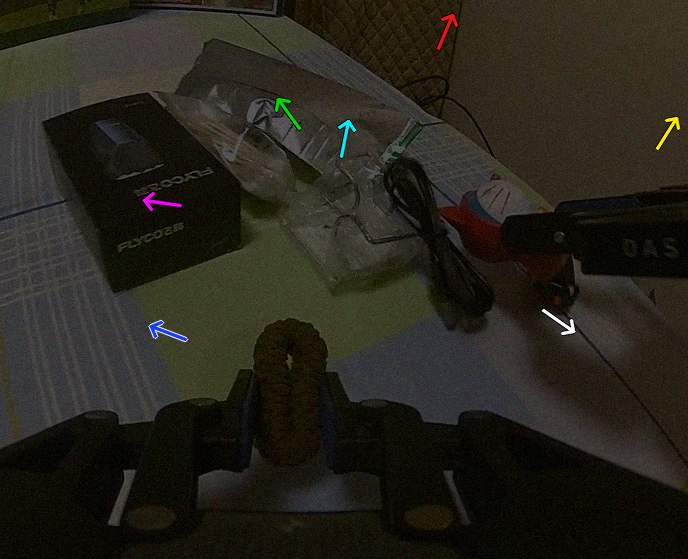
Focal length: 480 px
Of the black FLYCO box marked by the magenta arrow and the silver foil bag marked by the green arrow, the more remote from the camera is the silver foil bag.
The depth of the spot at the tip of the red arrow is 844 mm.
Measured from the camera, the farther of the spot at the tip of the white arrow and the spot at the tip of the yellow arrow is the spot at the tip of the yellow arrow.
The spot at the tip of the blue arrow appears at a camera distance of 214 mm.
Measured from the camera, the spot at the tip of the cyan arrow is 310 mm away.
